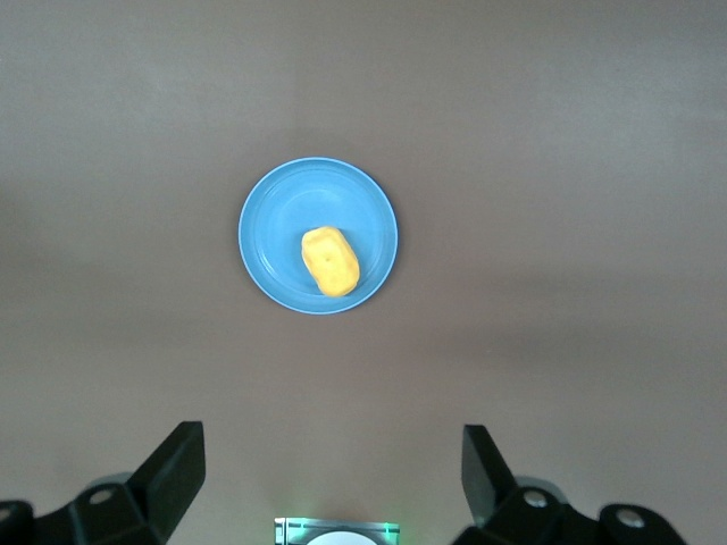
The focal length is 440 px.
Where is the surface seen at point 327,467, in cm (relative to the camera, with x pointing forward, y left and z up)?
(64.8, 5.7, -28.6)

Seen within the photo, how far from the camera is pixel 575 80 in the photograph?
0.525m

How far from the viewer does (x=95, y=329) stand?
60.2 cm

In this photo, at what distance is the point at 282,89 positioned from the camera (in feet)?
1.735

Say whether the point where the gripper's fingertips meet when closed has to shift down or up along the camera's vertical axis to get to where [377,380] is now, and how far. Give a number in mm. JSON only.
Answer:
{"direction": "down", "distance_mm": 90}

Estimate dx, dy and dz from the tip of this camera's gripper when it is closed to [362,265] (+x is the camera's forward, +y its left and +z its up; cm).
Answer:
(40.4, -0.6, 7.2)

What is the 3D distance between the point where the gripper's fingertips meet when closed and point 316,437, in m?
0.510

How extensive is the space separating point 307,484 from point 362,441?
0.112 meters

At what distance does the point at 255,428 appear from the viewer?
63.5 cm

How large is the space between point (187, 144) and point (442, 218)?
13.09 inches

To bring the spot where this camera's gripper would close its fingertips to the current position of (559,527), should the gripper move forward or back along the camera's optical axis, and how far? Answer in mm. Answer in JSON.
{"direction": "back", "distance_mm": 67}

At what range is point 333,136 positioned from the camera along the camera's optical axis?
0.542m

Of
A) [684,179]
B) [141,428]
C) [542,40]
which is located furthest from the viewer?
[141,428]

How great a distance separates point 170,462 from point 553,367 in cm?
58.3

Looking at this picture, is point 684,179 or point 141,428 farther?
point 141,428

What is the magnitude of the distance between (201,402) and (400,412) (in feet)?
0.933

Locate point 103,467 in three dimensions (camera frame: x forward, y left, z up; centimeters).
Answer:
(65.2, 39.3, -28.9)

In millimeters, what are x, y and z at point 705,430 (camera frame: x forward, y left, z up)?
(626, -488, -225)

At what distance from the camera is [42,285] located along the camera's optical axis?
0.588 meters

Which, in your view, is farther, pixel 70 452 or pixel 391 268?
pixel 70 452

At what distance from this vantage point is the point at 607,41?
1.689 feet

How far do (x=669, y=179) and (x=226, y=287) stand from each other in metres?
0.587

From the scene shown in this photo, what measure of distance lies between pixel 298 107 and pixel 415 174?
16.5 cm

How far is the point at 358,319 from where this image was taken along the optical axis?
0.595 meters

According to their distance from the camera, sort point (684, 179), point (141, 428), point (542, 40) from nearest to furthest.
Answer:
point (542, 40), point (684, 179), point (141, 428)

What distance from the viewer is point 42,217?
0.567m

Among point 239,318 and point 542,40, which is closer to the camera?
point 542,40
